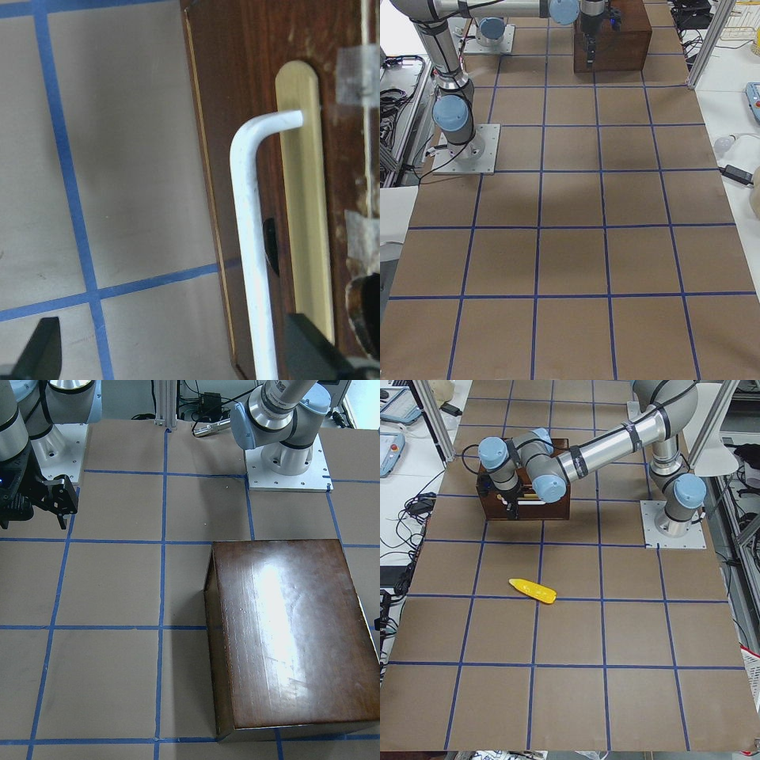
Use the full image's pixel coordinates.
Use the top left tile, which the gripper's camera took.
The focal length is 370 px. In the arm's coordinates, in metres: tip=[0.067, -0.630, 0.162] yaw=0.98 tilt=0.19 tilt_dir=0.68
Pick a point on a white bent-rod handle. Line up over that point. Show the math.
White bent-rod handle: at (246, 238)
Spot straight below the gripper: (122, 226)
Gap right in the picture ≈ 0.040 m
Gap up in the picture ≈ 0.033 m (measured in the arm's xy plane; from this camera angle, the point appears below the landing spot)
Picture right, in the arm's axes = (cos(yaw), sin(yaw)) = (cos(0.98), sin(0.98)) = (0.557, 0.830)
Picture up, in the arm's axes = (-sin(yaw), cos(yaw)) = (-0.830, 0.557)
Move = gap right × picture right + gap up × picture up = 0.040 × (0.557, 0.830) + 0.033 × (-0.830, 0.557) = (-0.005, 0.052) m
New position = tip + move = (0.067, -0.630) + (-0.005, 0.052) = (0.062, -0.578) m
Distance to move = √((-0.005)² + 0.052²) = 0.052 m
Already lined up (within 0.02 m)? 0.052 ≥ 0.02, so no
